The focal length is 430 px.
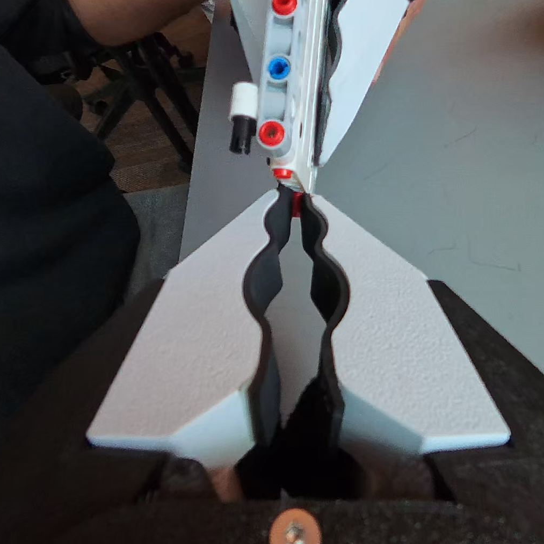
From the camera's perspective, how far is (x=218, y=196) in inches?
9.49

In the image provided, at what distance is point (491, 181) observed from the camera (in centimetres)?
19.2

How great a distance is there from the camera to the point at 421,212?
0.20m

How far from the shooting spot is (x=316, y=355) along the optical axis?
17.8 cm

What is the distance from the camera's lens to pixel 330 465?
0.15m

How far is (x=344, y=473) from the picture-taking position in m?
0.15

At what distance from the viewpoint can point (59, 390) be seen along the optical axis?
7.6 cm

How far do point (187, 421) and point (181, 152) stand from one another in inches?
41.65

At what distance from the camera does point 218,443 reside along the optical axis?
71 millimetres

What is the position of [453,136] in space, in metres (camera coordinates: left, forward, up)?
(-0.095, 0.212, 0.071)

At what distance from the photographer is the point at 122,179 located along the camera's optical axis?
143.8 cm

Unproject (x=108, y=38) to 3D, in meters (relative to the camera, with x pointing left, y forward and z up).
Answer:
(0.127, 0.340, 0.187)

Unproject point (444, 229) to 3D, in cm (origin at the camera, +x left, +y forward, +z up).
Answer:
(-7.9, 18.7, 2.0)
